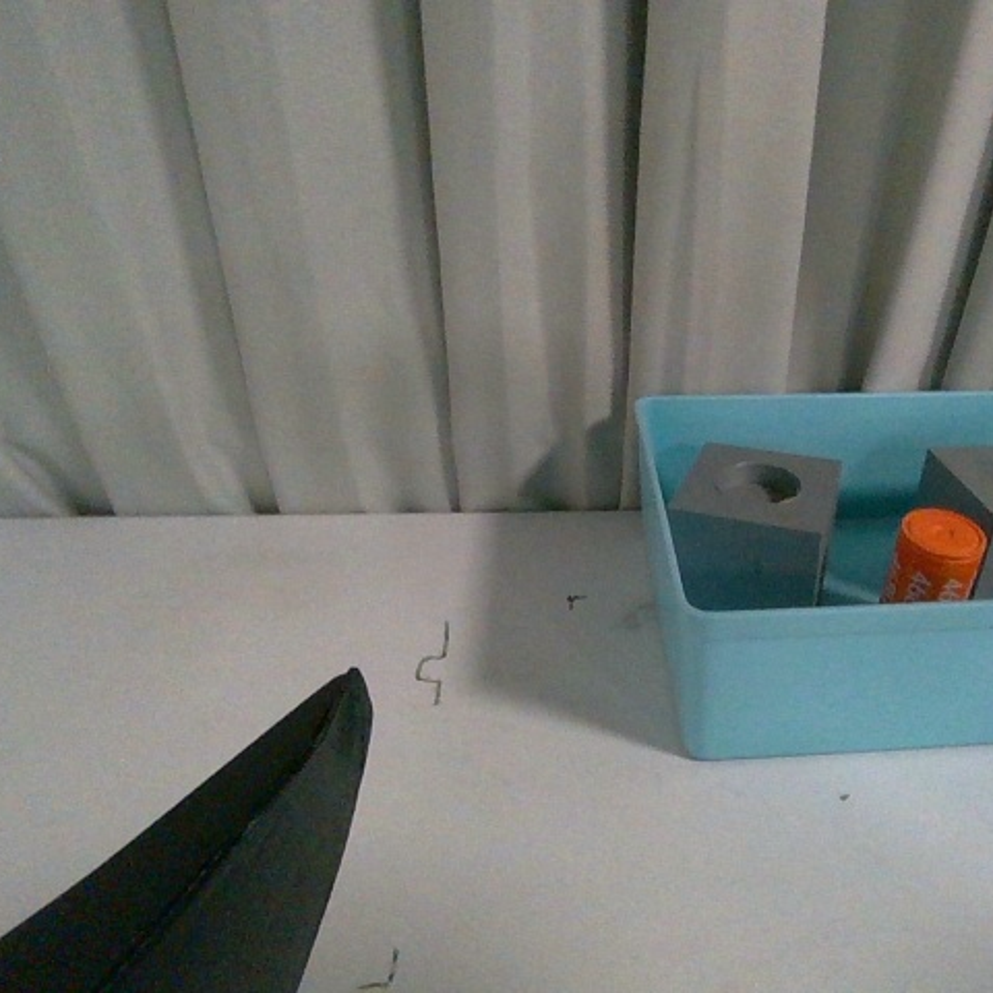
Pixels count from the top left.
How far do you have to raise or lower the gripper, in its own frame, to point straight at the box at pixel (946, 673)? Down by 19.4 cm
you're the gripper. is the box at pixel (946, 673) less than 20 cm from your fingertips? No
